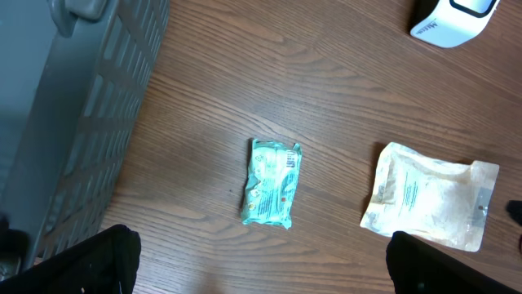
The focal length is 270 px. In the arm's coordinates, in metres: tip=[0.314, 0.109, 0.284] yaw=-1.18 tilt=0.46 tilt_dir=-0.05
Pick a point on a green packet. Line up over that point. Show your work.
Green packet: pixel (274, 166)
Where the gripper would land: (217, 162)
Error right in the image ≈ 0.078 m
Error up in the image ≈ -0.003 m
Image right, in the arm's axes = (cos(yaw), sin(yaw)) = (cos(-1.18), sin(-1.18)) = (0.381, -0.925)
Image up, in the arm's axes = (-sin(yaw), cos(yaw)) = (0.925, 0.381)
Move = error right · image right + error up · image up = 0.078 · (0.381, -0.925) + (-0.003) · (0.925, 0.381) = (0.027, -0.073) m
New position = tip + move = (0.314, 0.109) + (0.027, -0.073) = (0.341, 0.036) m
Distance to move = √(0.027² + (-0.073)²) = 0.078 m
Lined up to begin with (within 0.02 m)? 0.078 ≥ 0.02, so no
